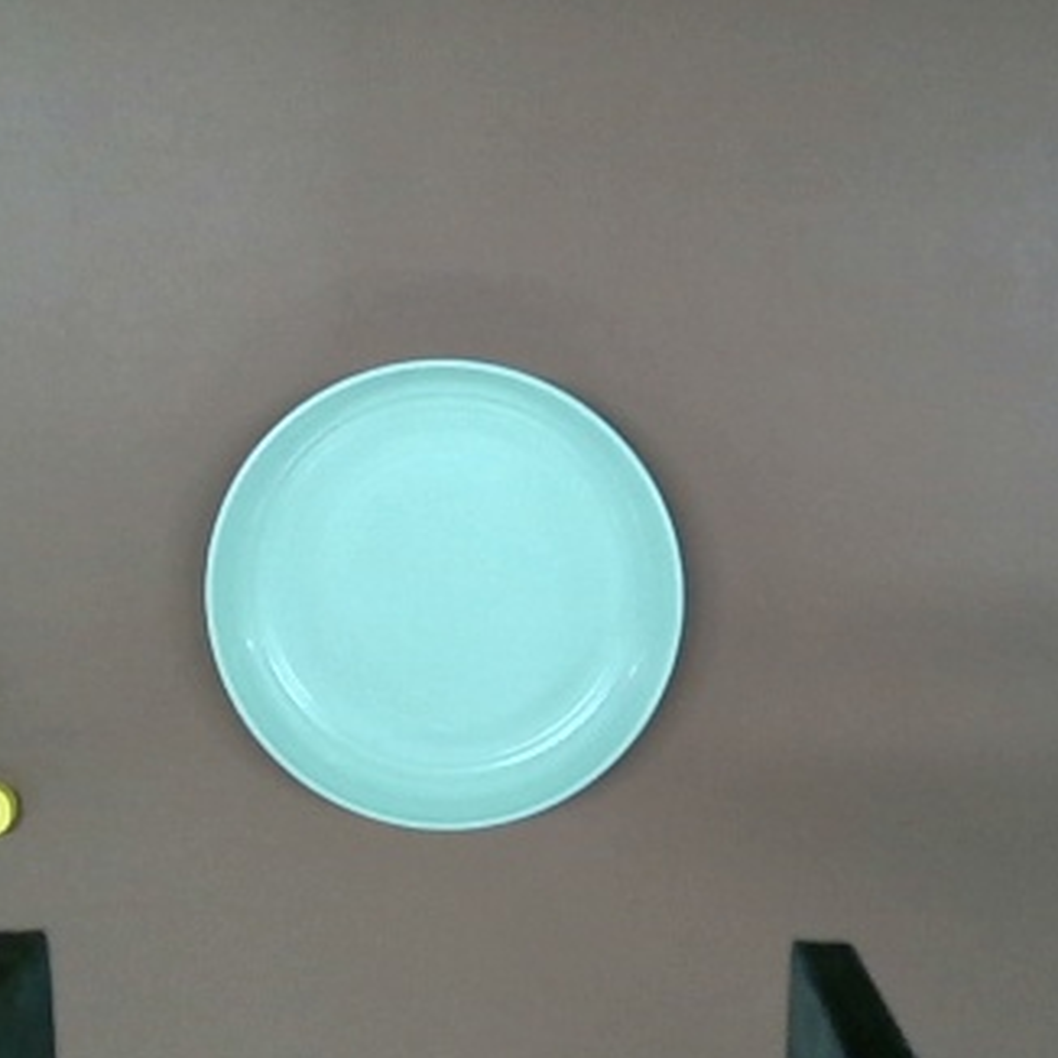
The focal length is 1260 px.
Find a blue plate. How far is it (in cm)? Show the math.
Position in the image: (446, 595)
Endpoints: (208, 616), (680, 573)
Apparent size = sqrt((680 - 208)^2 + (616 - 573)^2) = 474 px
True size ≈ 19.8 cm
Distance from the camera = focal length * true size / apparent size = 1260 * 19.8 / 474 = 52.6 cm
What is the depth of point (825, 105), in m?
0.517
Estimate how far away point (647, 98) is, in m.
0.518
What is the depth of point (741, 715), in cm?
55.0
